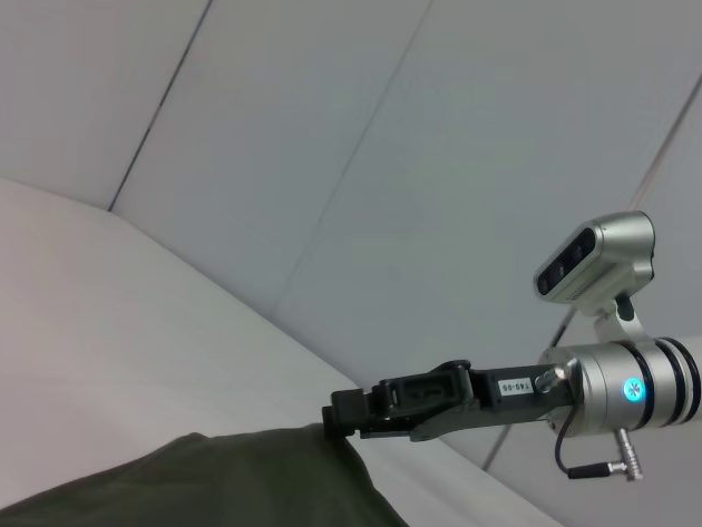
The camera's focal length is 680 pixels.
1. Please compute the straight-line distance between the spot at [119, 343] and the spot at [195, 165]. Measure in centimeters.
58.5 centimeters.
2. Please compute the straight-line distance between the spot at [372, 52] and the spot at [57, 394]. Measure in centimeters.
73.4 centimeters.
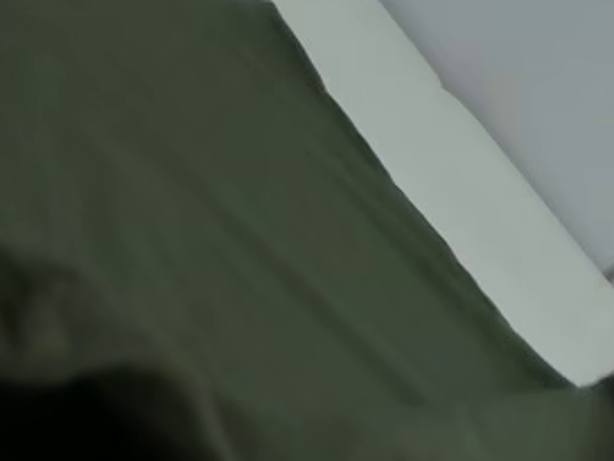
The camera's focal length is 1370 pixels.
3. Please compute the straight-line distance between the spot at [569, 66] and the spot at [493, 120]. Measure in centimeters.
7.1 centimeters.
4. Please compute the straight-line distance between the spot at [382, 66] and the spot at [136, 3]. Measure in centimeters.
34.0 centimeters.
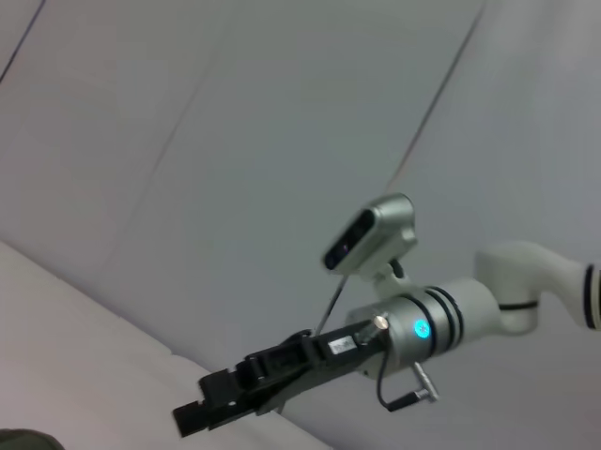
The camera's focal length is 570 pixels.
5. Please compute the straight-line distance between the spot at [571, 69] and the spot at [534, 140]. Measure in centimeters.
11.2 centimeters.
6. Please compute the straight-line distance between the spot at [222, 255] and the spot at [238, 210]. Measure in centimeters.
7.8 centimeters.
